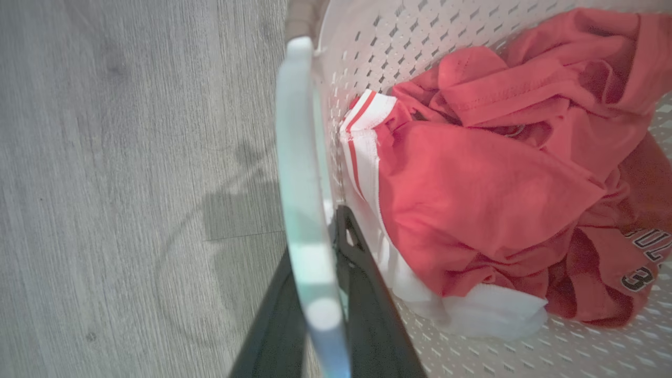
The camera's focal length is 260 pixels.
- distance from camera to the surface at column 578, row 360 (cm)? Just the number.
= 14.3
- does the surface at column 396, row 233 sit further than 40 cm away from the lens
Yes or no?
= no
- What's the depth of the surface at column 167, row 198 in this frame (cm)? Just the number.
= 22.9
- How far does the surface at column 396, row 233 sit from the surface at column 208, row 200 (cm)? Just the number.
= 16.8
